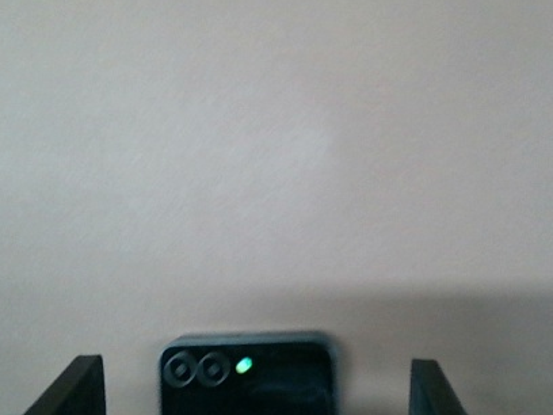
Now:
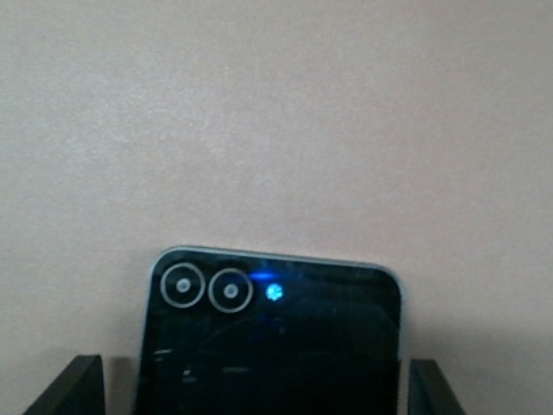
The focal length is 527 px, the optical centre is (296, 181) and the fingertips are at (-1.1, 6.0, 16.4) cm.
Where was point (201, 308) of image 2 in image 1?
[195, 385]
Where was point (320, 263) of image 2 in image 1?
[272, 342]
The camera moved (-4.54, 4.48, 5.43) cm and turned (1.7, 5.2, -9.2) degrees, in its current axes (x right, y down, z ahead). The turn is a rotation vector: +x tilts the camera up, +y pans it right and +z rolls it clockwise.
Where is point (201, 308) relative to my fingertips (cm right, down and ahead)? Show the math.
Match in image 1: (195, 385)
Lens distortion: small
With the camera's turn undone = (195, 385) rotated by (-1.7, -5.2, 9.2) degrees = (109, 385)
Shift in x = 109 - 201 = -92 px
Pixels from centre = 109 - 296 = -187 px
Depth = (focal length * move right - pixels from centre * move ahead) / shift = (527 * (-4.54) - (-187) * 5.43) / (-92) = (-2392.58 - (-1015.41)) / (-92) = -1377.17 / (-92) = 15.0 cm
Right of the camera = (x - centre x) * depth / focal length = (201 - 296) * 15.0 / 527 = -2.7 cm
Down from the camera = (y - centre y) * depth / focal length = (308 - 181) * 15.0 / 527 = 3.6 cm
Offset = (right, down, depth) - fingertips = (-2.7, 3.6, 15.0) - (-1.1, 6.0, 16.4) = (-1.6, -2.4, -1.4) cm
Would closing now pinch that exact spot? no
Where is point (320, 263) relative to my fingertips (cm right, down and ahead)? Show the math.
Match in image 1: (272, 342)
Lens distortion: small
With the camera's turn undone = (272, 342) rotated by (-1.7, -5.2, 9.2) degrees = (196, 351)
Shift in x = 196 - 320 = -124 px
Pixels from centre = 196 - 296 = -100 px
Depth = (focal length * move right - pixels from centre * move ahead) / shift = (527 * (-4.54) - (-100) * 5.43) / (-124) = (-2392.58 - (-543)) / (-124) = -1849.58 / (-124) = 14.9 cm
Right of the camera = (x - centre x) * depth / focal length = (320 - 296) * 14.9 / 527 = 0.7 cm
Down from the camera = (y - centre y) * depth / focal length = (263 - 181) * 14.9 / 527 = 2.3 cm
Offset = (right, down, depth) - fingertips = (0.7, 2.3, 14.9) - (-1.1, 6.0, 16.4) = (1.8, -3.7, -1.5) cm
Would closing now pinch that exact spot? no
